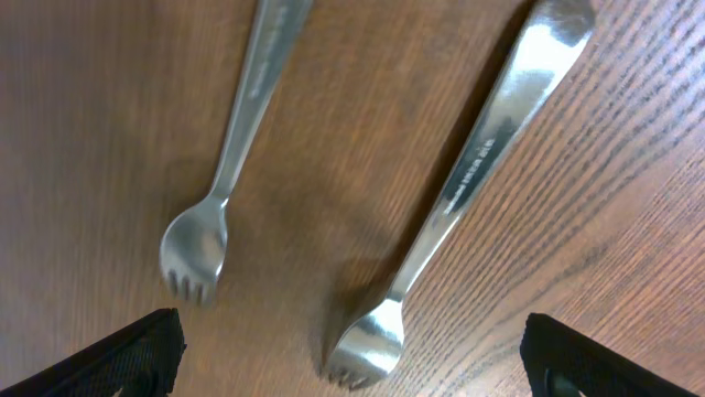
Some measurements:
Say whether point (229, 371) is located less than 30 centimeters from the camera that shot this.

Yes.

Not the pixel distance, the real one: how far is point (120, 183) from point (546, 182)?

17.1 centimeters.

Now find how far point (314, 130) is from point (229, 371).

14.4 centimeters.

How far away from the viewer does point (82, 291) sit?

18.7 centimeters.

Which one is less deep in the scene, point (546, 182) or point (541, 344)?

Point (541, 344).

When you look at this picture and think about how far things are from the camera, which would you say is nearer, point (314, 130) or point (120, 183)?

Point (314, 130).

